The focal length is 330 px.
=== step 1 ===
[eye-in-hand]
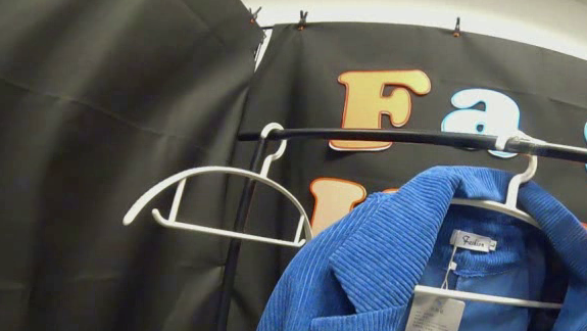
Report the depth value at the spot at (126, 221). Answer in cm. 29.4 cm
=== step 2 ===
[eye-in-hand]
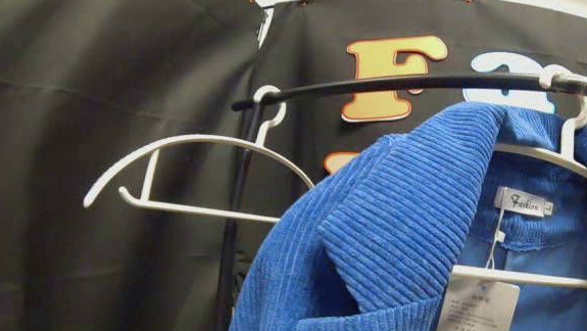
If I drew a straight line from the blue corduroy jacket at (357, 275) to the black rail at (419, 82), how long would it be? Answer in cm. 24.0 cm
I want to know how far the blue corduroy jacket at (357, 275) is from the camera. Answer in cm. 12.3 cm
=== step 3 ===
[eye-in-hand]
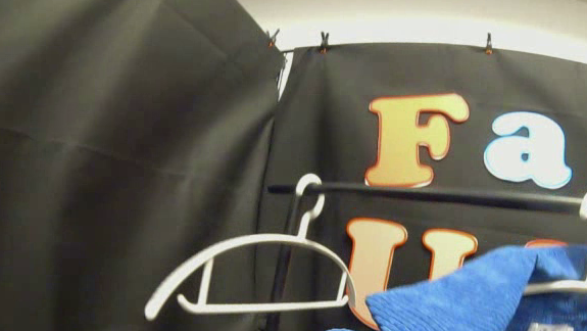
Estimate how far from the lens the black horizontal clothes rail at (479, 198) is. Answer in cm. 27.5 cm
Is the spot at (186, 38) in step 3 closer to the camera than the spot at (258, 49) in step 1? yes
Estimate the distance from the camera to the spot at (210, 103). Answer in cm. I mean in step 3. 81.8 cm
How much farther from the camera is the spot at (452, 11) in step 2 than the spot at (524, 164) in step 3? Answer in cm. 15.4 cm
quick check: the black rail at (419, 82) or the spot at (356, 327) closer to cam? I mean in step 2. the spot at (356, 327)
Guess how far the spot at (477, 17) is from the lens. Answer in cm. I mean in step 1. 98.8 cm
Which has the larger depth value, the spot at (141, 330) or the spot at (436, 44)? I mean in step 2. the spot at (436, 44)
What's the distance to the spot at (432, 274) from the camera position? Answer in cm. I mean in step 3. 69.3 cm
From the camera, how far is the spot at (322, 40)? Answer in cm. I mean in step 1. 110.6 cm
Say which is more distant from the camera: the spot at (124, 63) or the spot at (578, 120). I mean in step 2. the spot at (124, 63)
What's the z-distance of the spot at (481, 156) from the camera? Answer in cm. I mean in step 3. 74.9 cm
